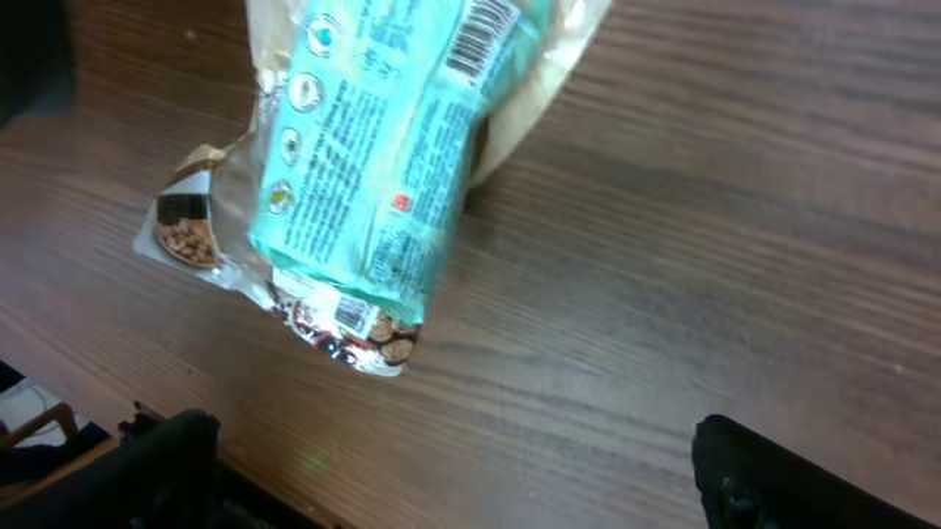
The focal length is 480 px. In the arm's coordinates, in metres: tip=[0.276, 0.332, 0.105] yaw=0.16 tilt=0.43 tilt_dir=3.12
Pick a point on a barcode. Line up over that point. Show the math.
Barcode: at (478, 34)
Going straight down, the gripper lands at: (582, 261)
Gap right in the picture ≈ -0.032 m
Gap up in the picture ≈ 0.080 m
Picture right, in the arm's axes = (cos(yaw), sin(yaw)) = (cos(0.16), sin(0.16)) = (0.987, 0.159)
Picture up, in the arm's axes = (-sin(yaw), cos(yaw)) = (-0.159, 0.987)
Move = gap right × picture right + gap up × picture up = -0.032 × (0.987, 0.159) + 0.080 × (-0.159, 0.987) = (-0.044, 0.074) m
Goal = tip + move = (0.276, 0.332) + (-0.044, 0.074) = (0.232, 0.406) m
Distance to move = √((-0.044)² + 0.074²) = 0.086 m
Lined up to begin with (within 0.02 m)? 0.086 ≥ 0.02, so no
